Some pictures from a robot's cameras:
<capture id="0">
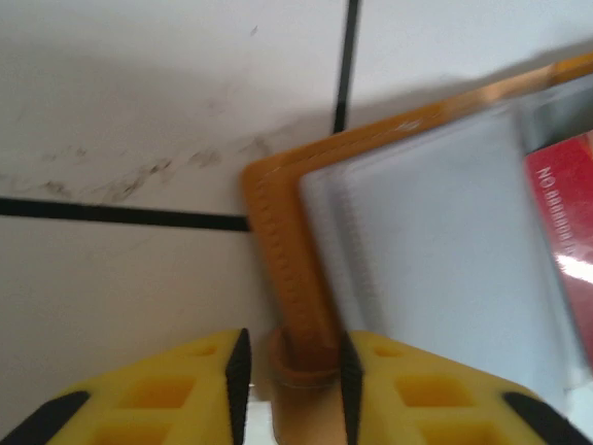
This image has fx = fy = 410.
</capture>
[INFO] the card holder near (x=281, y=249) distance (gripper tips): 0.023 metres
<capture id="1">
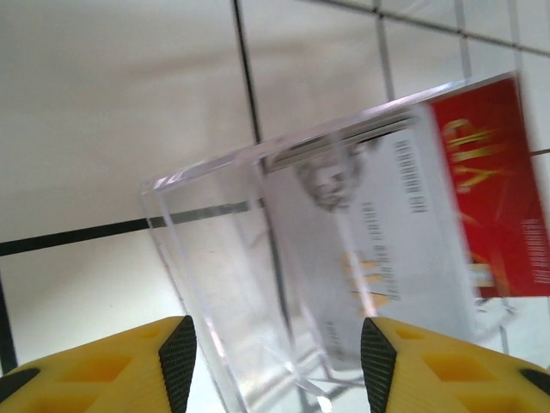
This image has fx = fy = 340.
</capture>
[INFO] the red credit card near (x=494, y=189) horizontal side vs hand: Right
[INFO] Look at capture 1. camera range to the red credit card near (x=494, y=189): 0.132 metres
